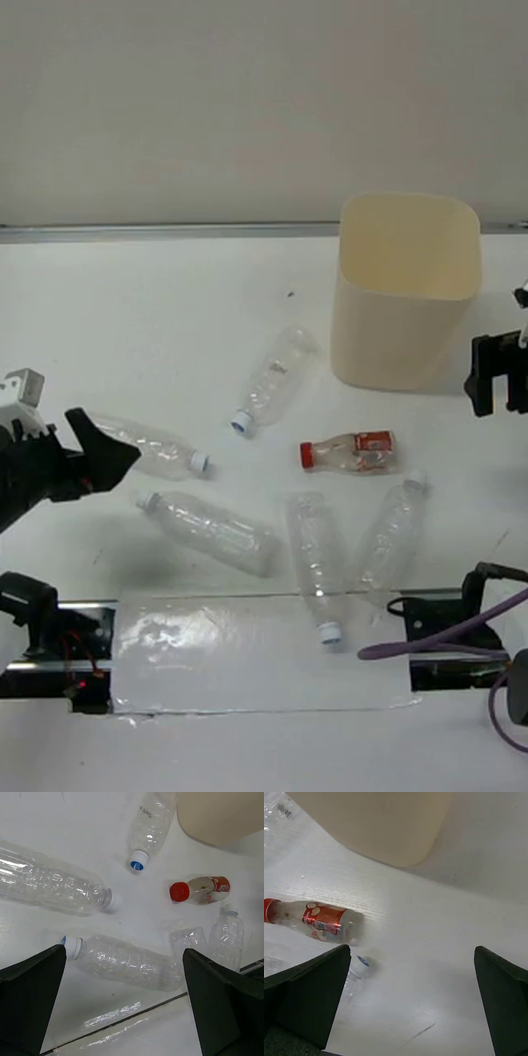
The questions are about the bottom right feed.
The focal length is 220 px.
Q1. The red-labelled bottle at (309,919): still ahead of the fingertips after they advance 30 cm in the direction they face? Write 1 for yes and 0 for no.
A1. 0

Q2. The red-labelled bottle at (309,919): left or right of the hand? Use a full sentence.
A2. The side of the gripper that the red-labelled bottle at (309,919) is on is the left.

